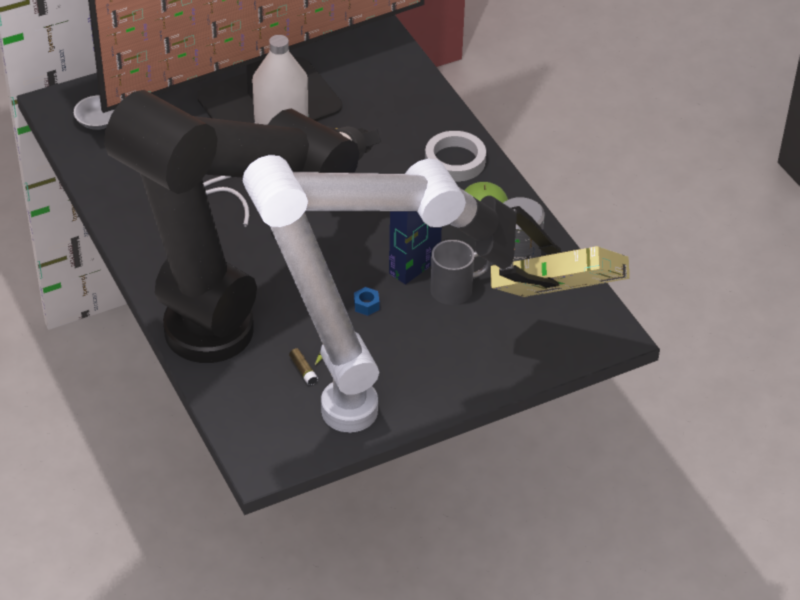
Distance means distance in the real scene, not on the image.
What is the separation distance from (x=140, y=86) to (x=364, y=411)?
29.06 inches

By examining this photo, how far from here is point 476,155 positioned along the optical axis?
3.397 meters

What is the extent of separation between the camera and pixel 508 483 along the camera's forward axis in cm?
367.1

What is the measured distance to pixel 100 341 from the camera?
153.61 inches

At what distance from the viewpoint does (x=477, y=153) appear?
338.6 cm

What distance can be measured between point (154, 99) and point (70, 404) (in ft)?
3.897

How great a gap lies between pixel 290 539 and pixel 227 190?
0.671 metres

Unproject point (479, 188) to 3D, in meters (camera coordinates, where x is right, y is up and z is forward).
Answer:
(0.130, 0.182, 3.233)

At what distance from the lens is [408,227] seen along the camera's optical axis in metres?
3.094

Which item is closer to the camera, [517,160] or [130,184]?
[130,184]

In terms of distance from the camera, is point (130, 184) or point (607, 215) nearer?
point (130, 184)

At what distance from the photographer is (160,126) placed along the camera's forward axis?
2.696m

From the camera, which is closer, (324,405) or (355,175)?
(355,175)

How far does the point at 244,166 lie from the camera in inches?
111.57

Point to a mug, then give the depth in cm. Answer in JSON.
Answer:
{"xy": [454, 272], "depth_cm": 310.2}

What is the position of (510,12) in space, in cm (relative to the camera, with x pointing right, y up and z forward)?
(26.0, 67.6, 465.5)

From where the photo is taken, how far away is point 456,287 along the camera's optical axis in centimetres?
312.7

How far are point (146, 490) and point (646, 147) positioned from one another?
139.7 cm
